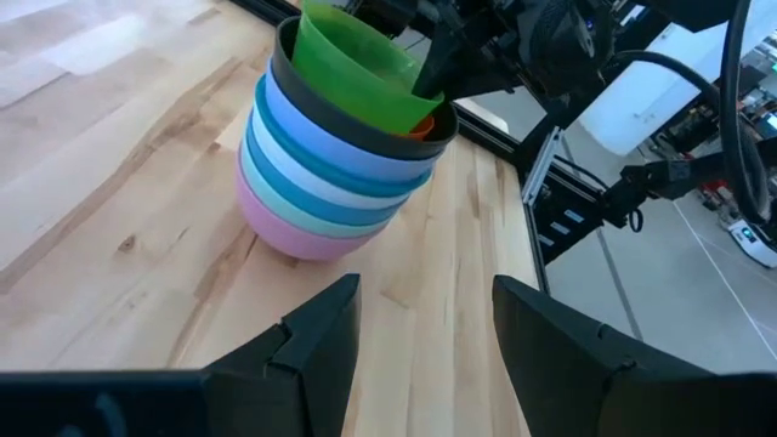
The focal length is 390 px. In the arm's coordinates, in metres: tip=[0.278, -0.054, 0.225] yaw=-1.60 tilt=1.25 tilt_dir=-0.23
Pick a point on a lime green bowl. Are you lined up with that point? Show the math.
Lime green bowl: pixel (349, 61)
Where the gripper would land if it went straight down: below the image
Error right in the image ≈ -0.033 m
Error up in the image ≈ 0.172 m
Image right, in the arm's axes = (cos(yaw), sin(yaw)) = (cos(-1.60), sin(-1.60)) = (-0.029, -1.000)
Image up, in the arm's axes = (-sin(yaw), cos(yaw)) = (1.000, -0.029)
Move = error right · image right + error up · image up = -0.033 · (-0.029, -1.000) + 0.172 · (1.000, -0.029) = (0.173, 0.028) m
New position = tip + move = (0.278, -0.054) + (0.173, 0.028) = (0.451, -0.026) m
Distance to move = √(0.173² + 0.028²) = 0.175 m
Lined up (within 0.02 m)? 0.175 ≥ 0.02, so no
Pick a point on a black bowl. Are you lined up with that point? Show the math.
Black bowl: pixel (381, 143)
Where the gripper would land if it went straight down: below the image
Error right in the image ≈ 0.008 m
Error up in the image ≈ 0.153 m
Image right, in the arm's axes = (cos(yaw), sin(yaw)) = (cos(-1.60), sin(-1.60)) = (-0.029, -1.000)
Image up, in the arm's axes = (-sin(yaw), cos(yaw)) = (1.000, -0.029)
Move = error right · image right + error up · image up = 0.008 · (-0.029, -1.000) + 0.153 · (1.000, -0.029) = (0.153, -0.012) m
New position = tip + move = (0.278, -0.054) + (0.153, -0.012) = (0.431, -0.066) m
Distance to move = √(0.153² + (-0.012)²) = 0.153 m
Lined up (within 0.02 m)? 0.153 ≥ 0.02, so no
